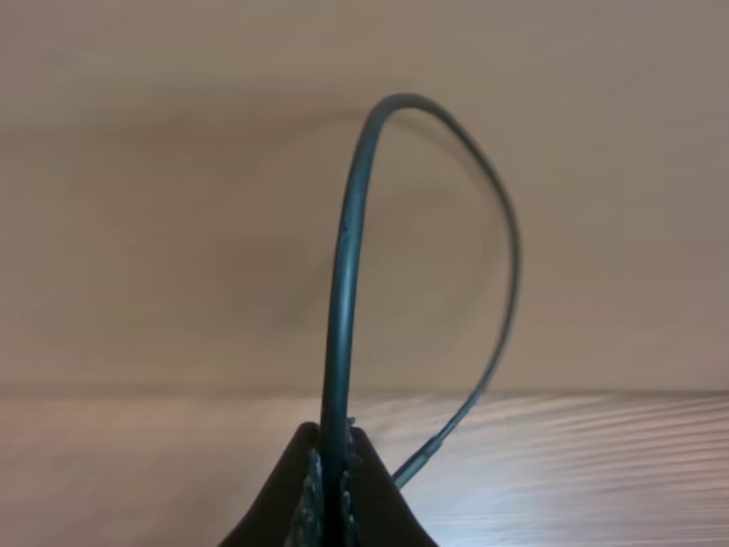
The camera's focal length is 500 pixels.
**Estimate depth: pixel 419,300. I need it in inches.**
12.6

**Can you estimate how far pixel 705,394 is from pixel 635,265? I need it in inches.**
9.9

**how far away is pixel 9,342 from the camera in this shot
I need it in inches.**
13.8

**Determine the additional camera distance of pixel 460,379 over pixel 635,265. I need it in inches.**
4.8

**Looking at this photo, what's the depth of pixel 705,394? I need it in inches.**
18.2

